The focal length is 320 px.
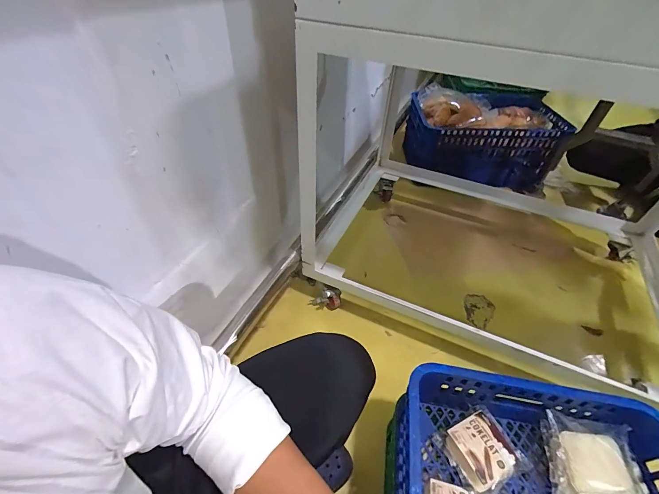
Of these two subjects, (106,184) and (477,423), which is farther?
(477,423)

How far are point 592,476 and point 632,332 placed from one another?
0.654 meters

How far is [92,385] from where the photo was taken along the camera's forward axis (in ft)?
0.571

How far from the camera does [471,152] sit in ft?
4.296

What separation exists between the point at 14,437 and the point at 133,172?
0.446m

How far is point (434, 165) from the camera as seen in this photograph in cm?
136.3

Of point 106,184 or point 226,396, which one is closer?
point 226,396

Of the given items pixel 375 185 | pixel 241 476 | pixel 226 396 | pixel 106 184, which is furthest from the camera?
pixel 375 185

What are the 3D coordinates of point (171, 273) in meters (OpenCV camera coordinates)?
(-0.322, 0.054, 0.643)

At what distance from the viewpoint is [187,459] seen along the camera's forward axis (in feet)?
1.250

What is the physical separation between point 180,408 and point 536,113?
67.19 inches

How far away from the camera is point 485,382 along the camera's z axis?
1.818 feet

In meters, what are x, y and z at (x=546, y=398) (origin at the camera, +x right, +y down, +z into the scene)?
(0.373, 0.260, 0.541)

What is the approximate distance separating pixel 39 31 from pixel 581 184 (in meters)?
1.976

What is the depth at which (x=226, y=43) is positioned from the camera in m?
0.599

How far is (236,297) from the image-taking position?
0.902 m

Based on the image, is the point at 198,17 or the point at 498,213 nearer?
the point at 198,17

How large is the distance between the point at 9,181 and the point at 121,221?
15.7 cm

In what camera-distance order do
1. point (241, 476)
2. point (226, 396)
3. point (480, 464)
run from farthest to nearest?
1. point (480, 464)
2. point (226, 396)
3. point (241, 476)

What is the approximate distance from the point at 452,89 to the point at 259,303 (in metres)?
1.327

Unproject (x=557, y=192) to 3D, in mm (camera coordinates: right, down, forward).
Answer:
(1084, -260, 1502)

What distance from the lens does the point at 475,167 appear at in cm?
135.9

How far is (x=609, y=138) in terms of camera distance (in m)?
1.162
